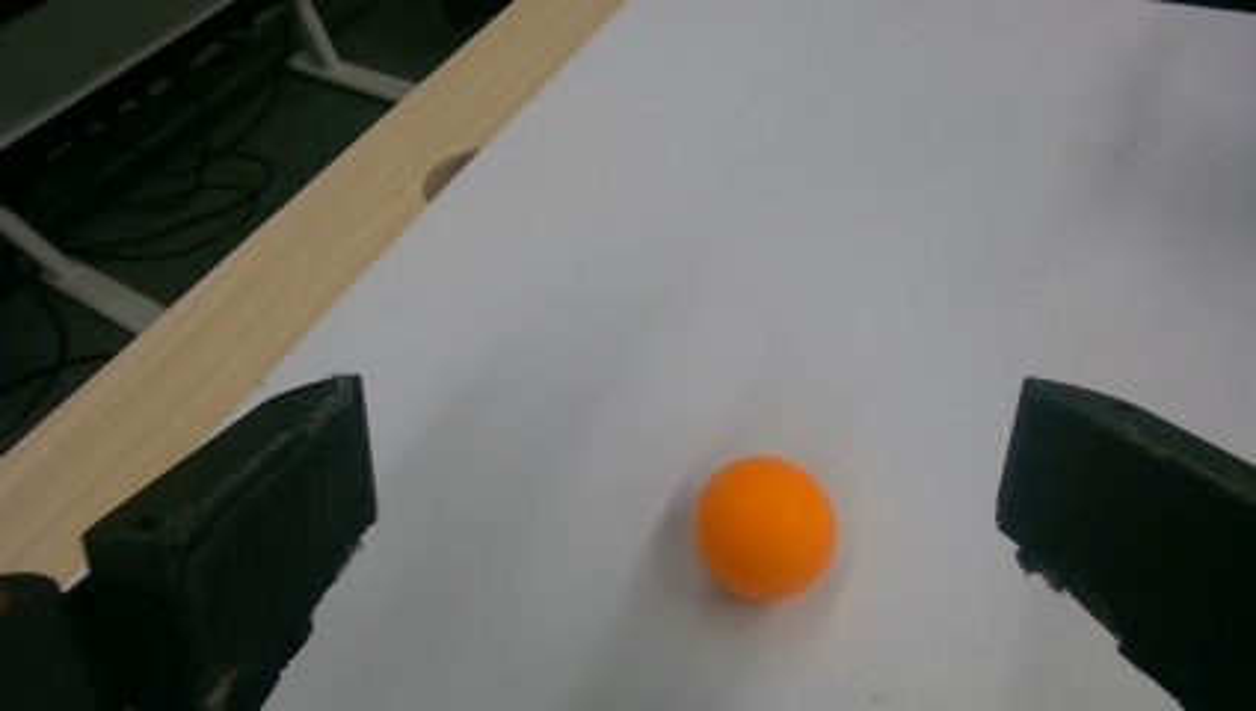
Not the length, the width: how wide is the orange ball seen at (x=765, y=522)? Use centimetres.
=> Approx. 3.9 centimetres
